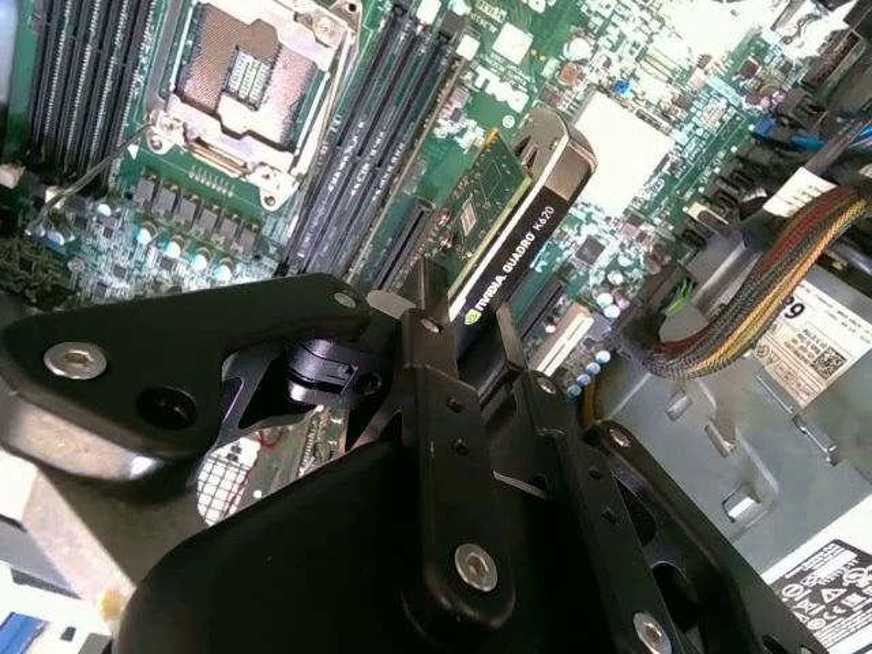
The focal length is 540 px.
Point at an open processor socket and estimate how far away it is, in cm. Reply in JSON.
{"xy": [251, 68], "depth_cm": 23.2}
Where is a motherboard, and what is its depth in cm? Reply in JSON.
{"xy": [641, 149], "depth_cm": 24.8}
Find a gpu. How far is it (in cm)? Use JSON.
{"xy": [525, 220], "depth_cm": 12.8}
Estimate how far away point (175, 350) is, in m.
0.074
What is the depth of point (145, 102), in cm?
24.0
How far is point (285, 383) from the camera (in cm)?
10.5
